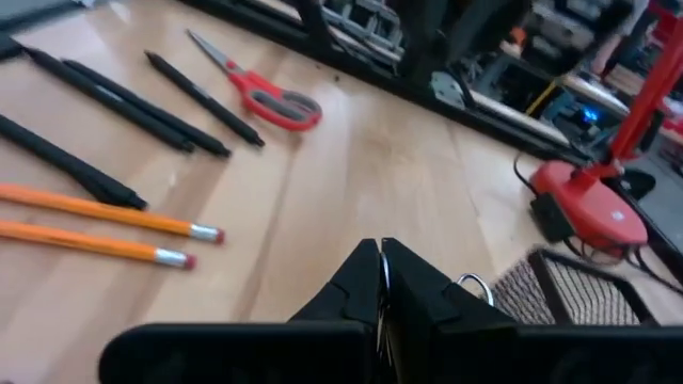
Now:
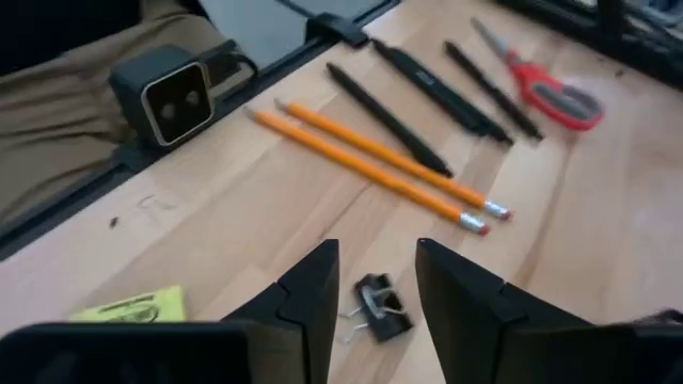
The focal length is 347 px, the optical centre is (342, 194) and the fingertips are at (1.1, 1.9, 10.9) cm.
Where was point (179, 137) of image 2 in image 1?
out of view
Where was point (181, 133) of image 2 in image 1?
out of view
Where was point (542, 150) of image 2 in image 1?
[265, 157]
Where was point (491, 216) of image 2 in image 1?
[204, 241]
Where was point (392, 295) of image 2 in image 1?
out of view
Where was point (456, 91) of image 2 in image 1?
[153, 106]
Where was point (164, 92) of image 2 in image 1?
out of view
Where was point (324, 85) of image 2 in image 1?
out of view
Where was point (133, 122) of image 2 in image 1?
out of view
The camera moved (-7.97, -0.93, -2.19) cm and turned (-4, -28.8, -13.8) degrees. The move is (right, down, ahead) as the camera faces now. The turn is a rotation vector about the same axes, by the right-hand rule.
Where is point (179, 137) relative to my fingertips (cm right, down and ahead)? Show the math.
Same point in image 1: out of view, so can't triangulate
Estimated depth ≈ 21.6 cm
Right of the camera = (x - centre x) · depth / focal length = (179 - 342) · 21.6 / 347 = -10.1 cm
Down from the camera = (y - centre y) · depth / focal length = (137 - 194) · 21.6 / 347 = -3.5 cm
Offset = (right, down, depth) - fingertips = (-10.1, -3.5, 21.6) - (1.1, 1.9, 10.9) = (-11.2, -5.4, 10.7) cm
Between the fingers? no
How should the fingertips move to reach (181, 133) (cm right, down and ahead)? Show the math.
Same point in image 1: out of view, so can't triangulate
Estimated depth ≈ 21.6 cm
Right of the camera = (x - centre x) · depth / focal length = (181 - 342) · 21.6 / 347 = -10.0 cm
Down from the camera = (y - centre y) · depth / focal length = (133 - 194) · 21.6 / 347 = -3.8 cm
Offset = (right, down, depth) - fingertips = (-10.0, -3.8, 21.6) - (1.1, 1.9, 10.9) = (-11.1, -5.7, 10.7) cm
Between the fingers? no
